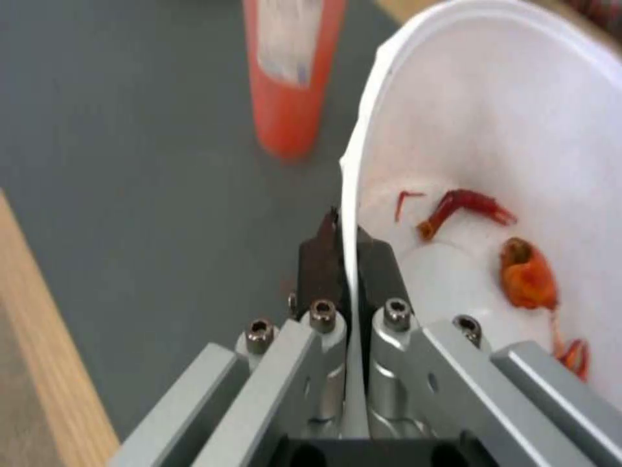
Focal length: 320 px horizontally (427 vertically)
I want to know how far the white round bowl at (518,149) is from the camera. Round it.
21 cm.
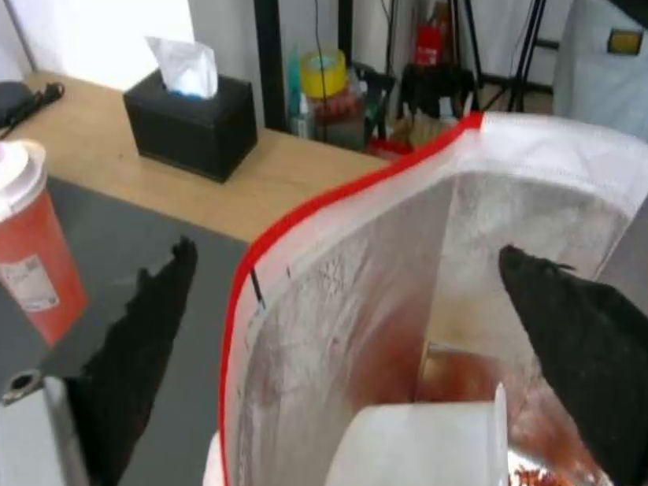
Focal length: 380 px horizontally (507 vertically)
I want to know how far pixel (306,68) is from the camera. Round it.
97 cm.
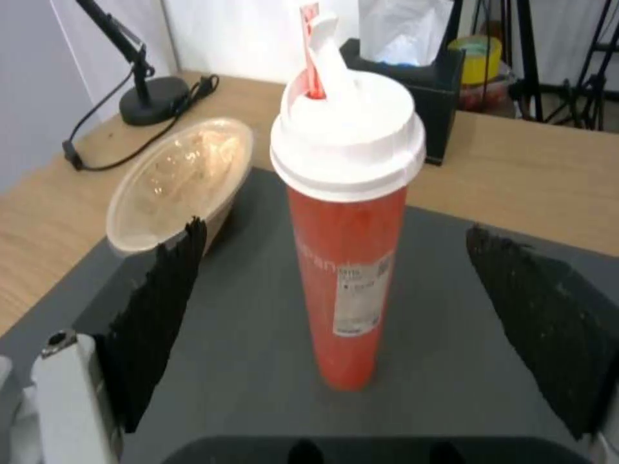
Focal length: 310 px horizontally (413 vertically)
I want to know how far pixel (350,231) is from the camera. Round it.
17 cm.
